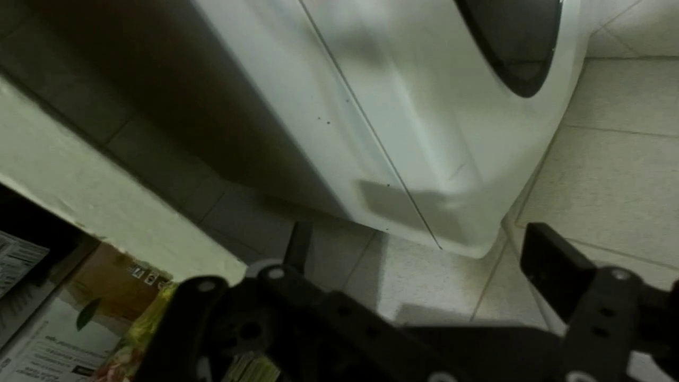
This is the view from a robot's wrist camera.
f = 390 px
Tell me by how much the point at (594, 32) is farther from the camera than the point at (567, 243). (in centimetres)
Around 22.1 centimetres
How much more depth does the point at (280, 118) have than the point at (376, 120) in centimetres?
Around 4.7 centimetres
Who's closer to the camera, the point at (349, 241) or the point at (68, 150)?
The point at (68, 150)
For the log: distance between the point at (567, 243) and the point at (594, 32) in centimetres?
Around 31.5 centimetres
